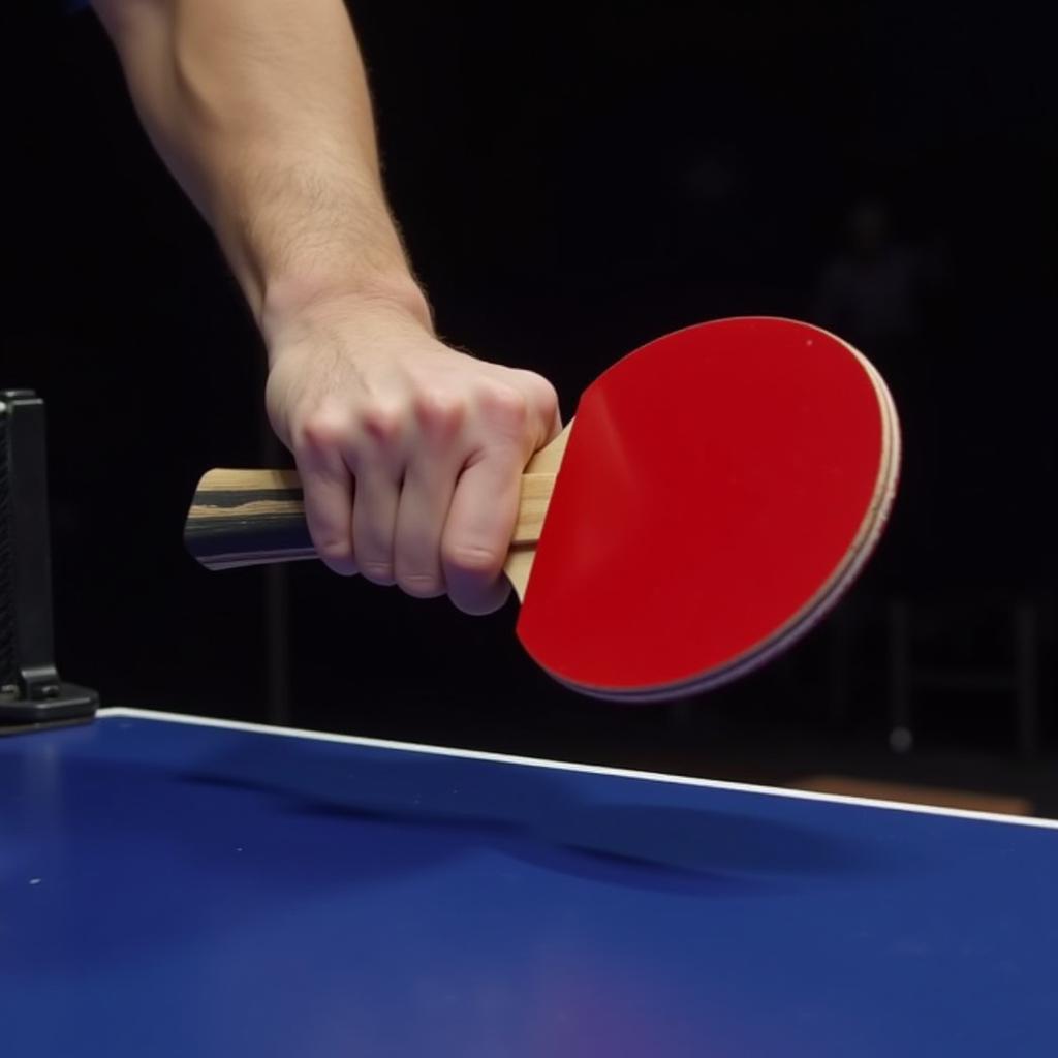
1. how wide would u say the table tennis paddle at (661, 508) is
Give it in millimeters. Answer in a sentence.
The physical width of the table tennis paddle at (661, 508) comes out to 120 mm.
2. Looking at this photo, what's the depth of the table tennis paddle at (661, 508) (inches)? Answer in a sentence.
The table tennis paddle at (661, 508) lies at roughly 33.5 in from the camera.
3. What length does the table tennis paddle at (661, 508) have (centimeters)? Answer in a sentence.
Taking its longest dimension, the table tennis paddle at (661, 508) measures about 24.5 cm.
